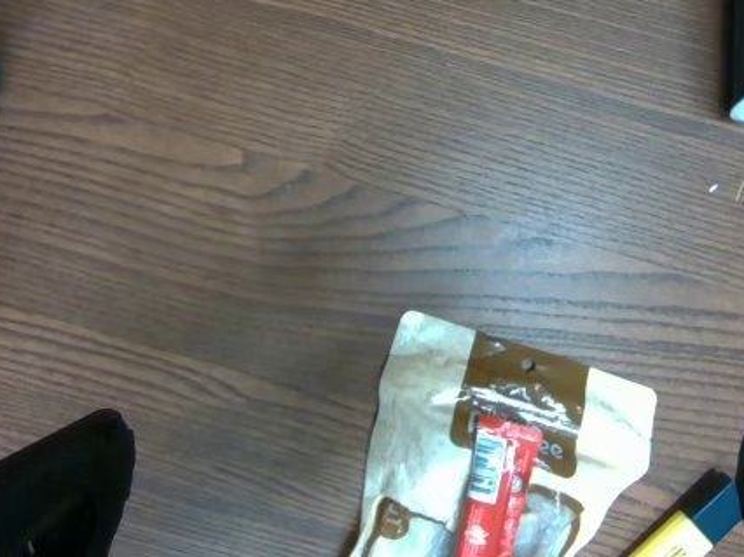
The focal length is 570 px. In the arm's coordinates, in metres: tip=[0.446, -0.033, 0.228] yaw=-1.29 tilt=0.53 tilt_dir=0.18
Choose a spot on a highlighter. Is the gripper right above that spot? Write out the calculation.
Highlighter: at (694, 529)
Spot straight below the gripper: (402, 331)
Error right in the image ≈ 0.162 m
Error up in the image ≈ -0.108 m
Image right, in the arm's axes = (cos(yaw), sin(yaw)) = (cos(-1.29), sin(-1.29)) = (0.277, -0.961)
Image up, in the arm's axes = (-sin(yaw), cos(yaw)) = (0.961, 0.277)
Move = error right × image right + error up × image up = 0.162 × (0.277, -0.961) + (-0.108) × (0.961, 0.277) = (-0.059, -0.186) m
Goal = tip + move = (0.446, -0.033) + (-0.059, -0.186) = (0.387, -0.219) m
Distance to move = √((-0.059)² + (-0.186)²) = 0.195 m
Lined up (within 0.02 m)? 0.195 ≥ 0.02, so no
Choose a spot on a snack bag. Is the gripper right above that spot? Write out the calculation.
Snack bag: at (461, 374)
Spot straight below the gripper: (402, 331)
Error right in the image ≈ 0.033 m
Error up in the image ≈ -0.023 m
Image right, in the arm's axes = (cos(yaw), sin(yaw)) = (cos(-1.29), sin(-1.29)) = (0.277, -0.961)
Image up, in the arm's axes = (-sin(yaw), cos(yaw)) = (0.961, 0.277)
Move = error right × image right + error up × image up = 0.033 × (0.277, -0.961) + (-0.023) × (0.961, 0.277) = (-0.013, -0.038) m
Goal = tip + move = (0.446, -0.033) + (-0.013, -0.038) = (0.433, -0.071) m
Distance to move = √((-0.013)² + (-0.038)²) = 0.040 m
Lined up (within 0.02 m)? 0.040 ≥ 0.02, so no
